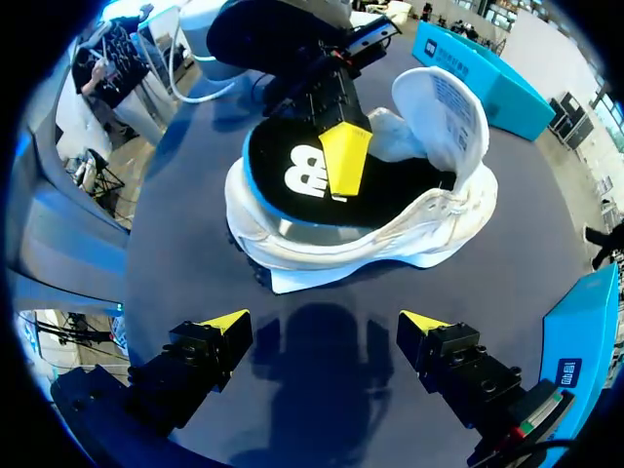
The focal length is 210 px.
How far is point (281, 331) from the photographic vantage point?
0.591 ft

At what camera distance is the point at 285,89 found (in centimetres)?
12.6

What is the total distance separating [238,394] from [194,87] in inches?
25.20

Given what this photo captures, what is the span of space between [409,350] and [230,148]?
309mm

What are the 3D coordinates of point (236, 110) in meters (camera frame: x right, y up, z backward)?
(-0.157, 0.227, -0.285)

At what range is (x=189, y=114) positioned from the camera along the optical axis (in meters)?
0.294

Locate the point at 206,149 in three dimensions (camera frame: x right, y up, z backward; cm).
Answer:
(-18.3, 13.8, -25.5)

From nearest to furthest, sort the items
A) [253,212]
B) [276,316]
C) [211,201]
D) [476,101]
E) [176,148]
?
[476,101] < [253,212] < [276,316] < [211,201] < [176,148]

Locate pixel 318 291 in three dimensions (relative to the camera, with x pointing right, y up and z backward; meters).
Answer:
(-0.007, -0.049, -0.193)

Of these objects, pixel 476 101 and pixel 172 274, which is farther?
pixel 172 274

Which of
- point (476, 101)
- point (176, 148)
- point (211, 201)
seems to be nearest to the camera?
point (476, 101)

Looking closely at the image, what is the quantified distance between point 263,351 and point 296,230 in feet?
0.444

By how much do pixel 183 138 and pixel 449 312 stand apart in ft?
1.554

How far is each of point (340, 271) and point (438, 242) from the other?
0.090 metres

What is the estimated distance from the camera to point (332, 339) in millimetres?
178

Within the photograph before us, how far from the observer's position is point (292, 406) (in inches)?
6.06

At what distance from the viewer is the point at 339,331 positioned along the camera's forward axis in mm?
181

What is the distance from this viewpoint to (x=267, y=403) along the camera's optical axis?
154 mm

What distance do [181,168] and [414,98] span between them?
31.5 centimetres

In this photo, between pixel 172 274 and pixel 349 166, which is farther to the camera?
pixel 172 274

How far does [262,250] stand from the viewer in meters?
0.116

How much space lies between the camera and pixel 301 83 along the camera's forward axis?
0.116 metres

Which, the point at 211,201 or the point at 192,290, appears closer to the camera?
the point at 192,290
